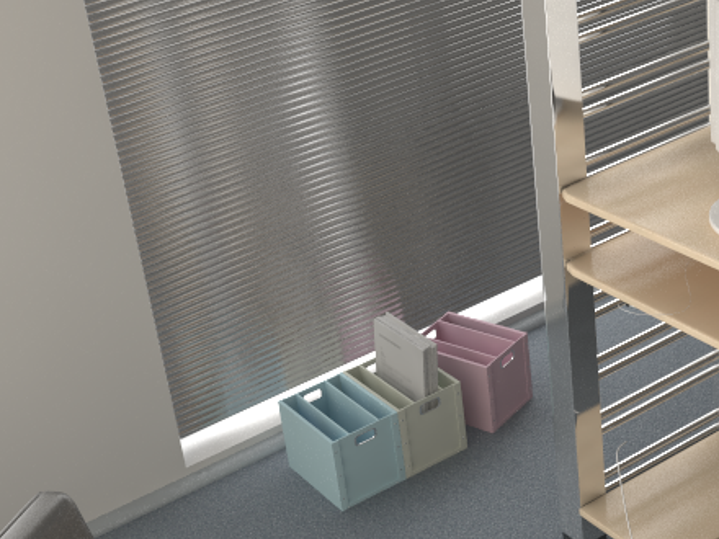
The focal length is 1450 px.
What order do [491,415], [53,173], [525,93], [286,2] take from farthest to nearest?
[525,93] → [491,415] → [286,2] → [53,173]

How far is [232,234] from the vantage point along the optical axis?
349 centimetres

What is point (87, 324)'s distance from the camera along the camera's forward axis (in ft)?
10.7

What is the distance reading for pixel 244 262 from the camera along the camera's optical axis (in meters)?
3.54

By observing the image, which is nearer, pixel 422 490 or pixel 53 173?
pixel 53 173

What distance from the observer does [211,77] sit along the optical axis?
3.32 m

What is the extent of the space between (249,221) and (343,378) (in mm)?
451

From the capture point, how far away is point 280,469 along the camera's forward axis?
3.59 m

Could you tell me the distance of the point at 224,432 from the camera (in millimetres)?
3679

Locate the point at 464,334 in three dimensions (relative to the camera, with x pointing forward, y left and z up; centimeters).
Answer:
(371, -27, -17)

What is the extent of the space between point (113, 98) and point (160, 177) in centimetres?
23

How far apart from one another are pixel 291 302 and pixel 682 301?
1.28 meters

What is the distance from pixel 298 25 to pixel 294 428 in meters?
0.96

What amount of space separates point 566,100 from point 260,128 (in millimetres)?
979

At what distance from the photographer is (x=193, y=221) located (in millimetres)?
3417

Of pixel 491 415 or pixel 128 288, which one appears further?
pixel 491 415

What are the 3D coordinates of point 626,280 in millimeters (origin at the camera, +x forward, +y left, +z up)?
(2722, -504, -20)

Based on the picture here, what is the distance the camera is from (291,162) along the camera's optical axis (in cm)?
351

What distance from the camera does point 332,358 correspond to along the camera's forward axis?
12.4 feet

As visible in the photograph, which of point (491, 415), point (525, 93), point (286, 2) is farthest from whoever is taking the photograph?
point (525, 93)

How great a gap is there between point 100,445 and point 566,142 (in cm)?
137

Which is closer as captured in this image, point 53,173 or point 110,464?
point 53,173

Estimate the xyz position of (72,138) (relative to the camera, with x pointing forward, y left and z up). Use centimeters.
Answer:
(310, 61, 28)
